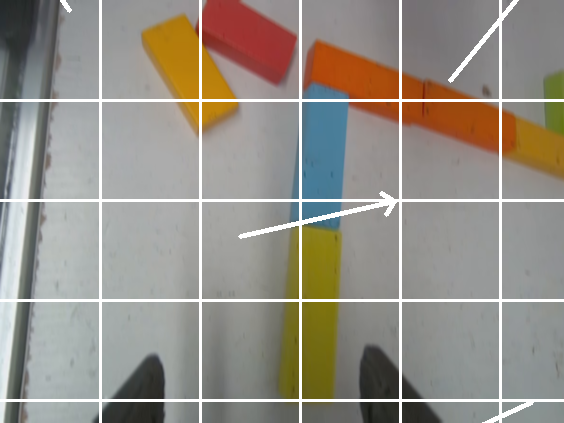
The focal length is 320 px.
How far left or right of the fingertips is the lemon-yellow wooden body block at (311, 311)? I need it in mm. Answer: Looks like 36 millimetres to the right.
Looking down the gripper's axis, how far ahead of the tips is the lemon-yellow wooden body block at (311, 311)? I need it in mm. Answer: Around 72 millimetres forward.
